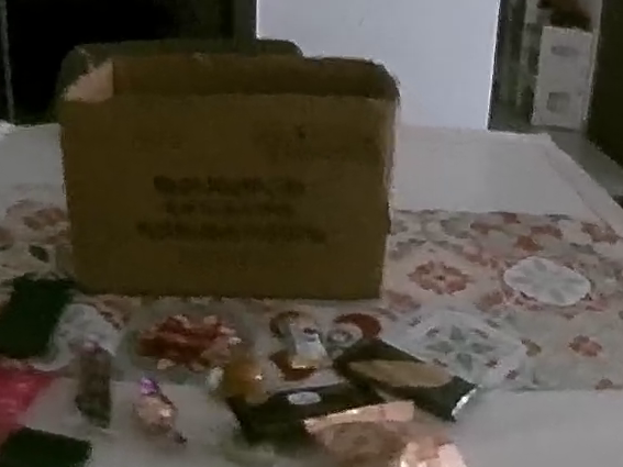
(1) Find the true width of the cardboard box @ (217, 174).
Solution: approximately 22.3 centimeters
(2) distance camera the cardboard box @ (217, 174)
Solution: approximately 44.0 centimeters
